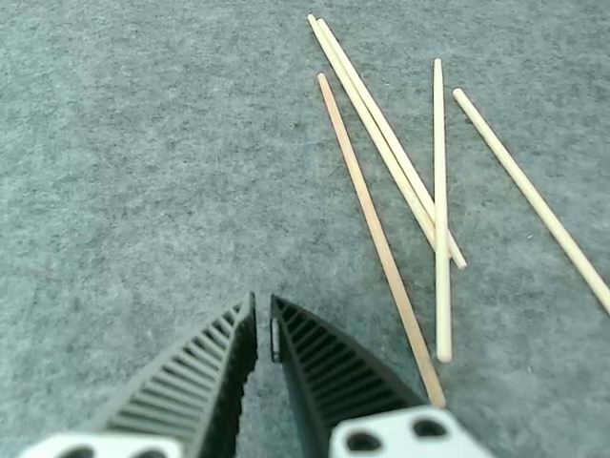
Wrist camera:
(1) distance from the loose chopsticks at <377, 230> to point <49, 432>?
Solution: Roughly 15.7 centimeters in a straight line.
(2) Where along the depth axis is point <49, 432>, counting from the camera?
Solution: Approximately 15.9 centimeters.
(3) In terms of distance to the camera, which is greater: the loose chopsticks at <377, 230> or point <497, 428>?
Solution: The loose chopsticks at <377, 230> is deeper.
(4) distance from camera to point <233, 138>?
Solution: 23.7 centimeters from the camera.
(5) closer to camera: point <316, 399> or point <83, 96>?
Solution: Point <316, 399> is nearer the lens.
(6) Find the distance between point <444, 301> and the camera.
Solution: Roughly 18.8 centimeters from the viewpoint.
(7) Quick check: how far is point <83, 96> from point <233, 138>?
Solution: Roughly 9.4 centimeters in a straight line.
(8) For this image, determine the depth of point <349, 433>.
Solution: Roughly 7.3 centimeters from the viewpoint.
